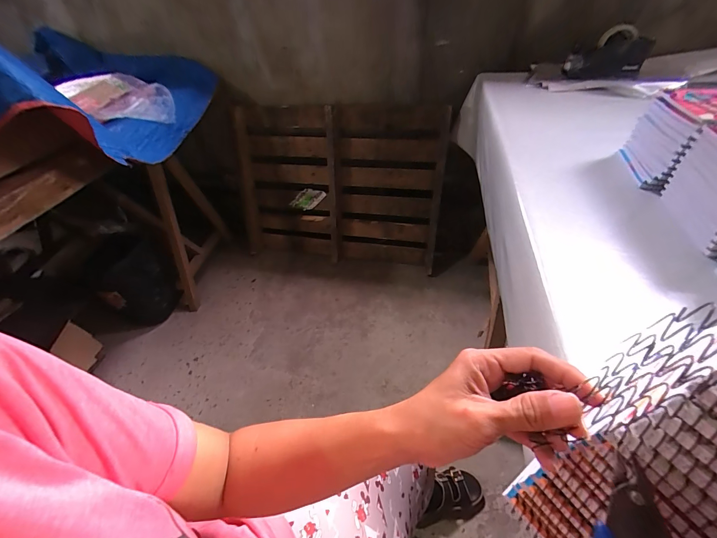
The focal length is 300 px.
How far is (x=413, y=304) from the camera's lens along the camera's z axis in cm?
137.9

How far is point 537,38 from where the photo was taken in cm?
104.9

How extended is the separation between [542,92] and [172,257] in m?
1.476

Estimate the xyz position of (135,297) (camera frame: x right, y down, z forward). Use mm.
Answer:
(-965, 121, 1304)

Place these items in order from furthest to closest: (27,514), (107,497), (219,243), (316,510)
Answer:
(219,243) > (316,510) > (107,497) > (27,514)

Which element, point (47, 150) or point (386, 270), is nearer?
point (47, 150)

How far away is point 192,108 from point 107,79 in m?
0.250

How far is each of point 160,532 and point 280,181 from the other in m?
1.487

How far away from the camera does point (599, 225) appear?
1.591ft

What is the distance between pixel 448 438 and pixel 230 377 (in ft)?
3.884

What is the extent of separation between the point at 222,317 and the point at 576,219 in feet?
4.512

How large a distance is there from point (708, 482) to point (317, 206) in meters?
1.475

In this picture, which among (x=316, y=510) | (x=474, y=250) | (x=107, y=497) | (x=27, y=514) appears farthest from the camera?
(x=474, y=250)

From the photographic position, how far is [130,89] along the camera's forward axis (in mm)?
999

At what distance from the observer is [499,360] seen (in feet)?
0.664

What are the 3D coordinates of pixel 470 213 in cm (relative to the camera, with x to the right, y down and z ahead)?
(53.9, -26.7, 144.9)

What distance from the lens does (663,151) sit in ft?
1.626

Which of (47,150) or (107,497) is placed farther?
(47,150)

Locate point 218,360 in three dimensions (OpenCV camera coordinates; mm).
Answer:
(-582, 379, 1253)

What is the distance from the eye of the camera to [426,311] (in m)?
1.351

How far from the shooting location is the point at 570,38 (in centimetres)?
104.3

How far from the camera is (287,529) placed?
0.352 meters

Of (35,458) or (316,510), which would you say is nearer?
(35,458)
